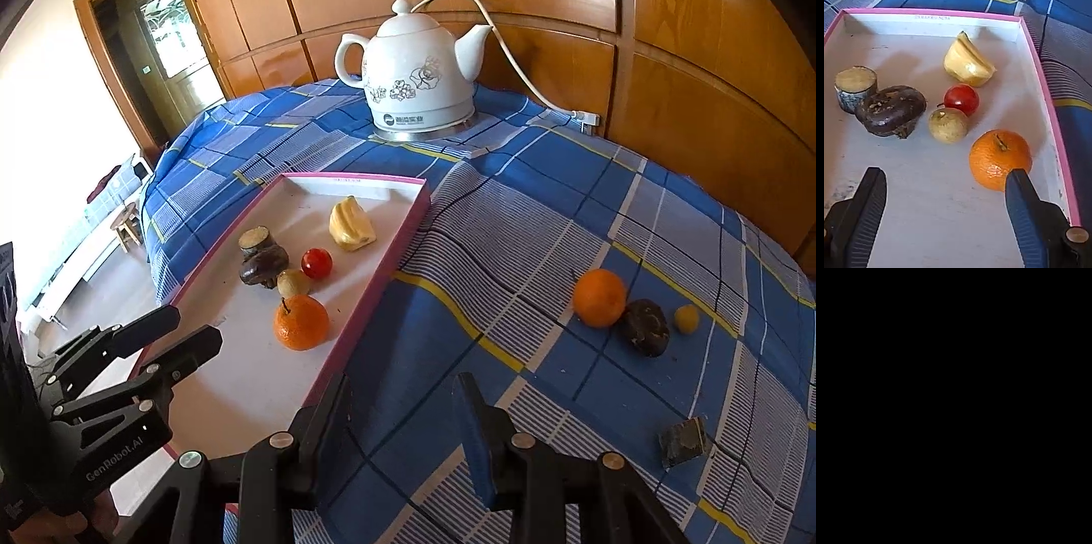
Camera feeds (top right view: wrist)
To fit around the tan round fruit at (947, 125), the fingers should spread 1.1 in.
